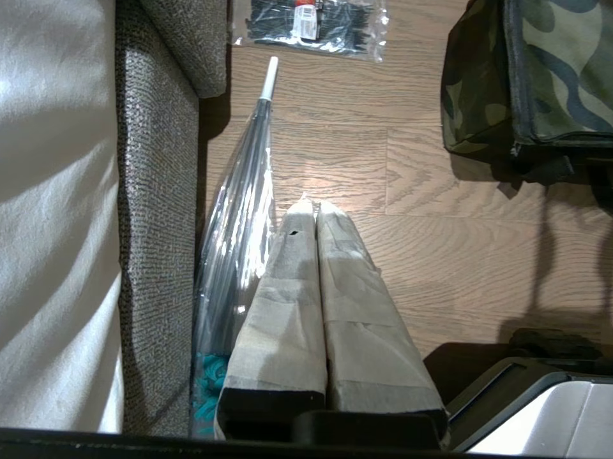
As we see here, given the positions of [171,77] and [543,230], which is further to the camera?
[543,230]

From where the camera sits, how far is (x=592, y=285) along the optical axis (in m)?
0.63

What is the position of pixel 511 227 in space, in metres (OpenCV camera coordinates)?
(0.296, -0.002, 0.628)

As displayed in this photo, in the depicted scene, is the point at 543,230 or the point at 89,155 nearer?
the point at 89,155

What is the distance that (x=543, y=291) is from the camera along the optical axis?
625 millimetres

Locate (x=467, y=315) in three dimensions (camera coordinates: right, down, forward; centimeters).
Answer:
(23.0, 12.6, 61.7)

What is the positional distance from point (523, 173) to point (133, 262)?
552mm

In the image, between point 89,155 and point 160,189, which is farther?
point 160,189

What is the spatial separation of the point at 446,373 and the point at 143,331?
461mm

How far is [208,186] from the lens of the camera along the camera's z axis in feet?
2.00

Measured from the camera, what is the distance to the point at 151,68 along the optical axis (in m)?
0.31

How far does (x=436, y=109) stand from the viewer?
2.084 ft

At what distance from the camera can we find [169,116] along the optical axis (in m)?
0.36

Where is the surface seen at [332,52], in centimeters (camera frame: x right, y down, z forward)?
(3.8, -26.5, 63.0)

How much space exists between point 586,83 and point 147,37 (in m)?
0.45

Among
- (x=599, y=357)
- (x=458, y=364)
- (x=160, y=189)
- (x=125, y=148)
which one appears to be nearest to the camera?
(x=125, y=148)

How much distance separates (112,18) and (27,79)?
0.11 m

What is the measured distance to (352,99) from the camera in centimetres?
63.0

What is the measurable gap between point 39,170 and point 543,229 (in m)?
0.65

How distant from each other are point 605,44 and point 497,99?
0.380 ft

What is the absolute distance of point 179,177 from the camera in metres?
0.40

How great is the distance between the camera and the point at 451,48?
1.969 ft

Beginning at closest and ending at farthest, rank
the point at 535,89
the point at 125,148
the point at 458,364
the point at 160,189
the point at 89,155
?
the point at 89,155
the point at 125,148
the point at 160,189
the point at 535,89
the point at 458,364
